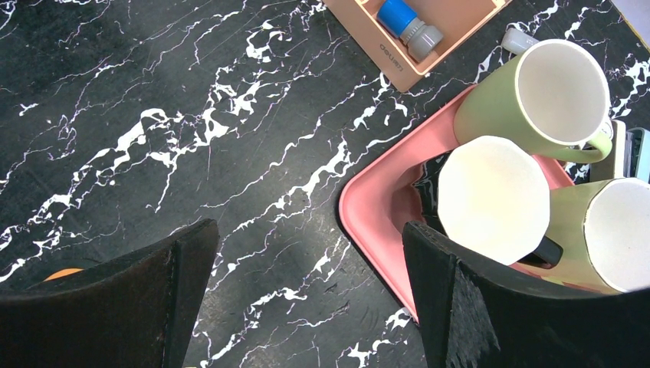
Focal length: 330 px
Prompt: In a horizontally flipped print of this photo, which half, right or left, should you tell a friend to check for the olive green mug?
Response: left

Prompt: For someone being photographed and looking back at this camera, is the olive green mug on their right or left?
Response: left

